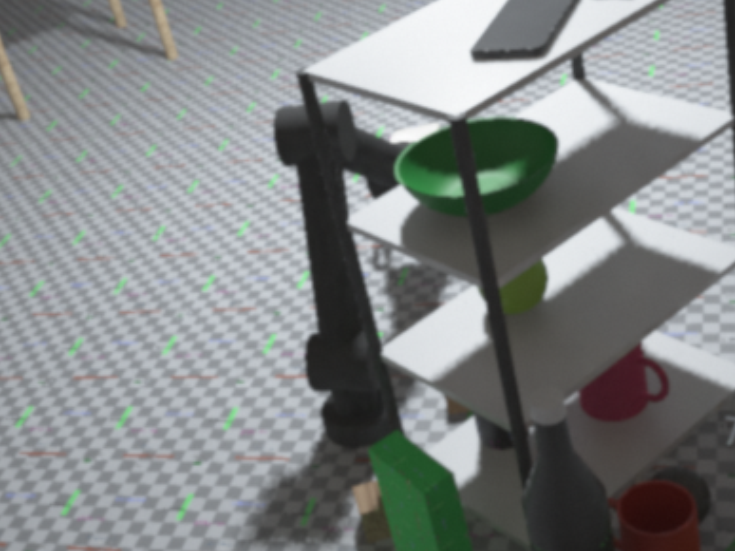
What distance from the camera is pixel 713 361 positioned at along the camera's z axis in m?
1.454

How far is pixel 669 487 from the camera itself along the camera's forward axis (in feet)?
3.872

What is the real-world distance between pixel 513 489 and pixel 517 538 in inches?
2.93

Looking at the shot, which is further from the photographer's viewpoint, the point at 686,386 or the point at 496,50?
the point at 686,386

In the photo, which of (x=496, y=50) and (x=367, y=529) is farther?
(x=367, y=529)

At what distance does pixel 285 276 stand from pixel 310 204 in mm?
472

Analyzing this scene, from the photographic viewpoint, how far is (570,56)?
1052 millimetres

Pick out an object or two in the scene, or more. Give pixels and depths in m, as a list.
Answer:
- phone [527,23]: 1.098 m

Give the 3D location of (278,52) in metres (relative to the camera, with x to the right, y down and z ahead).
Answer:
(-0.205, -0.512, 2.696)

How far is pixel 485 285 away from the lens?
1068 millimetres

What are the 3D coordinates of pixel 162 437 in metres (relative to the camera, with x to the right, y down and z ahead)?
(-0.274, 0.216, 1.579)

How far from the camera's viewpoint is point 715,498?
1283 mm

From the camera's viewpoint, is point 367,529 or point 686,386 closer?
point 367,529

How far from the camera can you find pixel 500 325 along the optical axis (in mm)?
1091

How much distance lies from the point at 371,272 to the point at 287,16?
49.91 inches

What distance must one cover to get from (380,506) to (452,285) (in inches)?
19.50

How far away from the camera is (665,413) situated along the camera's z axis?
4.581ft

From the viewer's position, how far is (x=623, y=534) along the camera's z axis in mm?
1157
